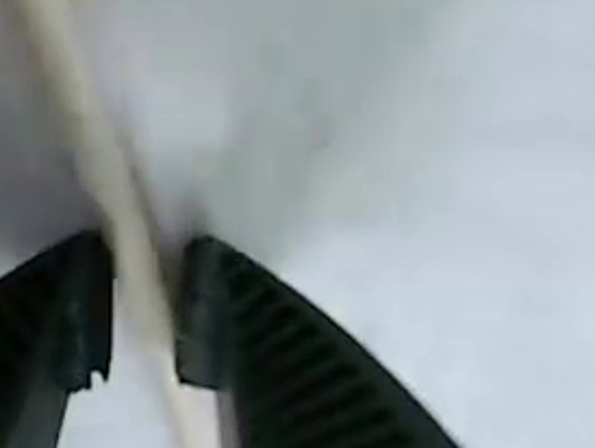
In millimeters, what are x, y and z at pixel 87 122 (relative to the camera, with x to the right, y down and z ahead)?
(-26, -12, 118)

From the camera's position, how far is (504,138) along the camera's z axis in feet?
0.417

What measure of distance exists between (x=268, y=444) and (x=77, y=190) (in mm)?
43

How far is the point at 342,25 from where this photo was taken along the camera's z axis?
0.118 metres

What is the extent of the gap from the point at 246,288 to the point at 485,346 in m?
0.040

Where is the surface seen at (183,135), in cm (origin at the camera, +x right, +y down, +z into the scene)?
(-1.4, -1.1, 12.1)

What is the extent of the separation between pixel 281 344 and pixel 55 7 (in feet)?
0.154

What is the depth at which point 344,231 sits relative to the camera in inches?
5.12

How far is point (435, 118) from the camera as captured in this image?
125 millimetres

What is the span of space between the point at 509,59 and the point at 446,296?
1.31 inches

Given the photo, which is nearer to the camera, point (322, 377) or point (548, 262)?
point (322, 377)

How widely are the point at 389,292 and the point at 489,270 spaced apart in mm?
13

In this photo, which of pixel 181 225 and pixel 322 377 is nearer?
pixel 322 377

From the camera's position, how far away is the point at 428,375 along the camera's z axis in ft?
0.466

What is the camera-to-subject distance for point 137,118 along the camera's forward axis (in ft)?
0.391

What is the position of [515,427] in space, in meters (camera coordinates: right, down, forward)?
(0.031, 0.029, 0.147)

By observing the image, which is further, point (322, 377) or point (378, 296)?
point (378, 296)

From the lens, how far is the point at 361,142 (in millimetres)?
125

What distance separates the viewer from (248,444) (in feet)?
0.322

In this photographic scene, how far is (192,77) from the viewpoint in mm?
118
